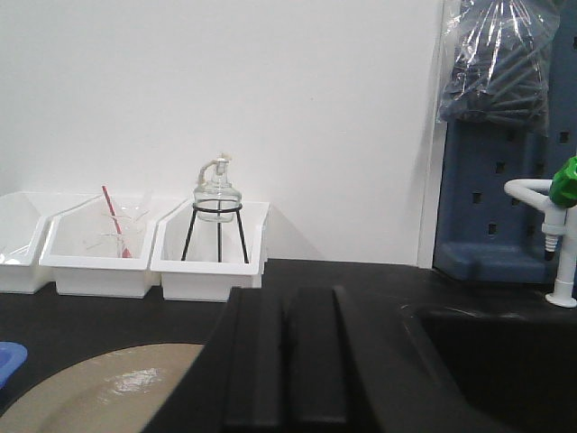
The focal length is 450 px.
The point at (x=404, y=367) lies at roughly 81 mm from the camera.
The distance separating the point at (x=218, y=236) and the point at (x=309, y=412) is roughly 743 mm.
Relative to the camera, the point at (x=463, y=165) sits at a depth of 794 mm.
